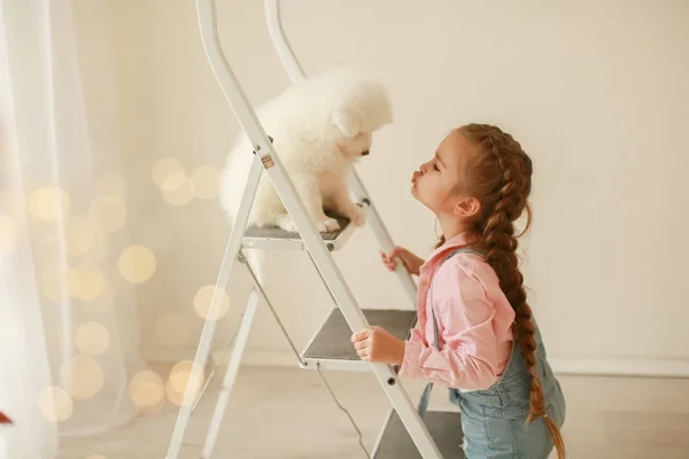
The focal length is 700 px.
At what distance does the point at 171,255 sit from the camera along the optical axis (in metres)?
2.14

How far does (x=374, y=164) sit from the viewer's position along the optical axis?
6.44 feet

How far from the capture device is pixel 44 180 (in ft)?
5.16

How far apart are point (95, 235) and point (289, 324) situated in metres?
0.66

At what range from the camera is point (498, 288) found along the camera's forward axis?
108 cm

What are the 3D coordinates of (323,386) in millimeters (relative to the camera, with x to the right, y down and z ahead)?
(-63, 462, 2061)

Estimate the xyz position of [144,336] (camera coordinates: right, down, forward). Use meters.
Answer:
(-0.63, 0.34, 2.20)

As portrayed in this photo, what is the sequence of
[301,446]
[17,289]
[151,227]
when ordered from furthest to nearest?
[151,227] > [301,446] > [17,289]

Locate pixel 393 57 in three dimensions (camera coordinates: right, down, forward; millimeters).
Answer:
(131, -462, 1881)

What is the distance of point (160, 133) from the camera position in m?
2.03

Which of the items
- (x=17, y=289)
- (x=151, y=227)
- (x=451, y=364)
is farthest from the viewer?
(x=151, y=227)

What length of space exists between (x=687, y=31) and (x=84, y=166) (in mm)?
1559

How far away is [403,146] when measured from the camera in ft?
6.35

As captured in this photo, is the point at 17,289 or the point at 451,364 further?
the point at 17,289

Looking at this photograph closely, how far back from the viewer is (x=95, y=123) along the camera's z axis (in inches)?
71.6

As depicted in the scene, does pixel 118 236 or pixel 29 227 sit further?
pixel 118 236

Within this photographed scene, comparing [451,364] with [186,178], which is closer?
[451,364]

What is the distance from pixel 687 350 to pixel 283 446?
1.18 meters

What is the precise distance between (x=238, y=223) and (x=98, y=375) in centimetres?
91

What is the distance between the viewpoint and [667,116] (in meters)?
1.85

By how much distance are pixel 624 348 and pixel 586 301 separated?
187 mm

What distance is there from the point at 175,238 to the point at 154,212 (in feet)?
0.32

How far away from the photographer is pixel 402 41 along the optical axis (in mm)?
1869
